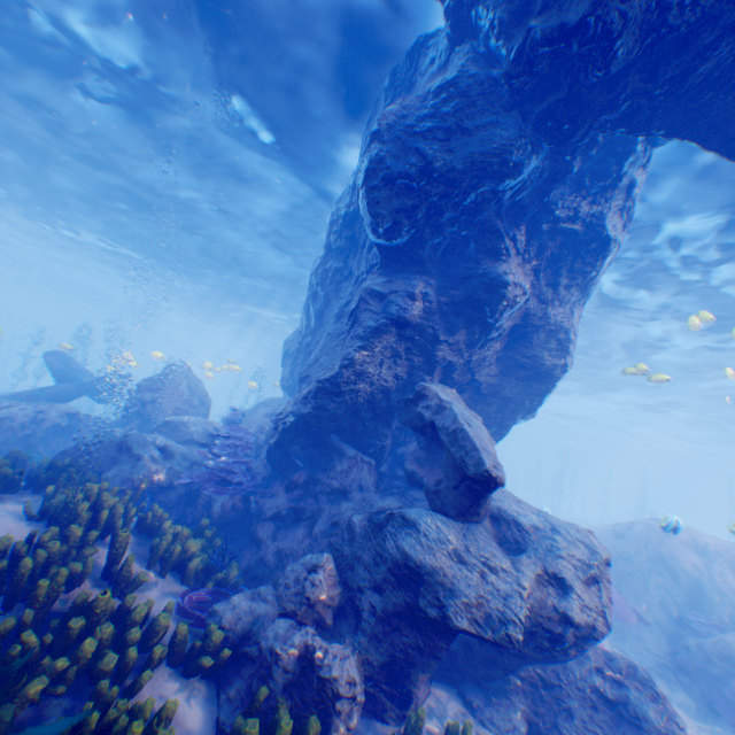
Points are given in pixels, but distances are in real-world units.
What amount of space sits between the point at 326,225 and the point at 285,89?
12.4ft

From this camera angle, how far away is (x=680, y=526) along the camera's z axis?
979 cm

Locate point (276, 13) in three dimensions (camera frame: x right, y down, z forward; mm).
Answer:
(-2071, -8036, 8336)

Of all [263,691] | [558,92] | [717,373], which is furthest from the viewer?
[717,373]

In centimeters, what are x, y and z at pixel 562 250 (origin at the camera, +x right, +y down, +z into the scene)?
(449, -269, 847)

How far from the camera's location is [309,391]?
7.92 metres

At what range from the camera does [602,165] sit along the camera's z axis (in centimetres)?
772

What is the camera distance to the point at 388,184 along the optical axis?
6.89m

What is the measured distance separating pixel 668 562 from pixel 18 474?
18907 millimetres

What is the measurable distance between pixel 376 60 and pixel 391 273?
17.3ft

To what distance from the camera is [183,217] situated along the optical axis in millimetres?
19328

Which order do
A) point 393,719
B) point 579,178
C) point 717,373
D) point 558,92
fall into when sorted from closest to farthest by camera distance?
point 393,719
point 558,92
point 579,178
point 717,373

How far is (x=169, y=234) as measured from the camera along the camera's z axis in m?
22.0

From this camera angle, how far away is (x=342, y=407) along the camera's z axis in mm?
7938

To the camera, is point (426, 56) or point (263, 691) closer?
point (263, 691)

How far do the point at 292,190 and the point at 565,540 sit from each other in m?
14.6

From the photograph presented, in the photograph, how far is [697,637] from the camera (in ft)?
35.4

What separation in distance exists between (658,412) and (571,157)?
39.8 metres

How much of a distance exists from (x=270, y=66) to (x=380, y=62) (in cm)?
302

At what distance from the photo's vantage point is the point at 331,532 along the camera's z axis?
21.5 feet

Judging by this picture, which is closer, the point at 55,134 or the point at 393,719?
the point at 393,719

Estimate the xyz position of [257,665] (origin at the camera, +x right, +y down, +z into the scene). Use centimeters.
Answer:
(-135, 366, 452)

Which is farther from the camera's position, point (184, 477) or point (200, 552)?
point (184, 477)
